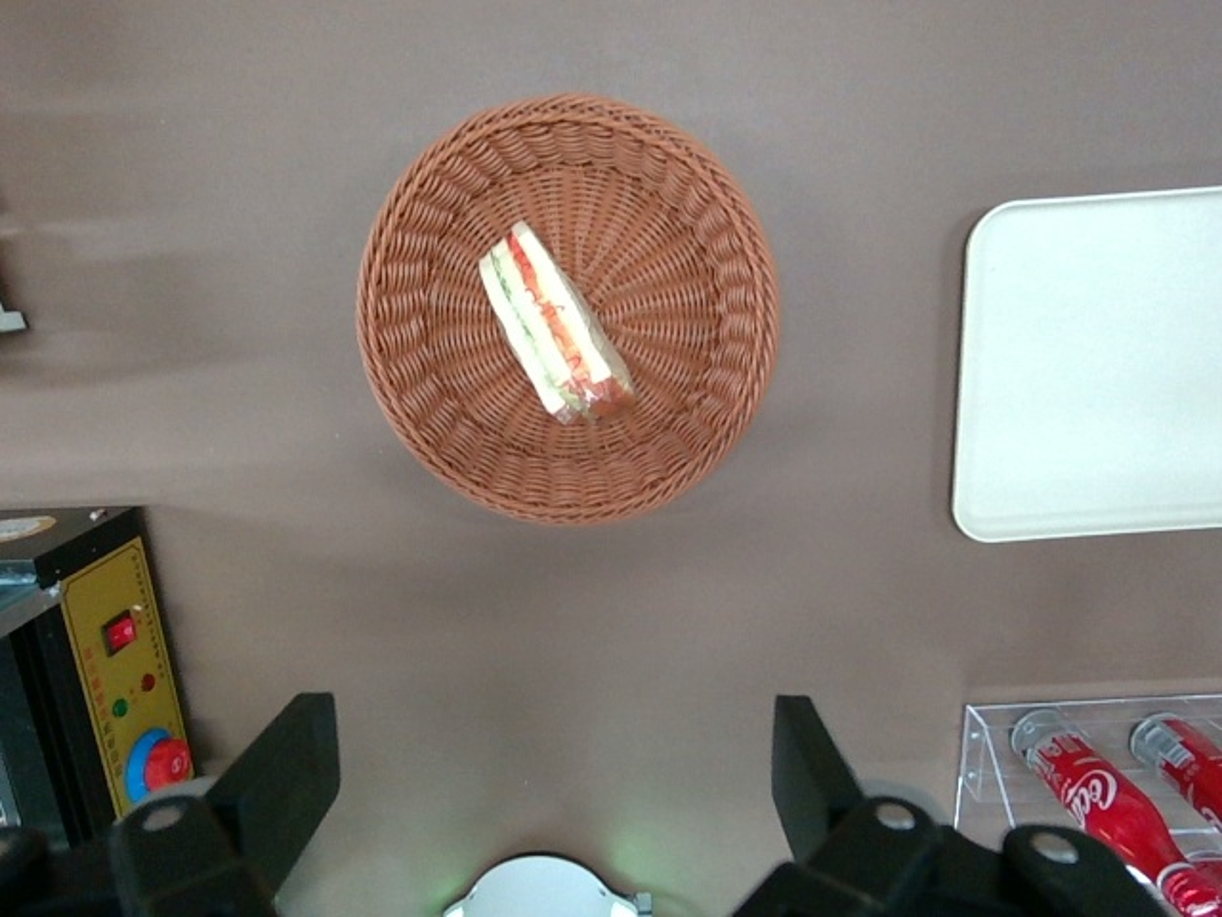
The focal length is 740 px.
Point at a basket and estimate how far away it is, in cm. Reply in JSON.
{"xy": [430, 230], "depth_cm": 52.3}
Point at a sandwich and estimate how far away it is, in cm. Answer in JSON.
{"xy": [554, 325], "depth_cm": 46.9}
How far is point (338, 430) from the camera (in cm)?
58.9
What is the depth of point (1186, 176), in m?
0.537
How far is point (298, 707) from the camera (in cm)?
13.8
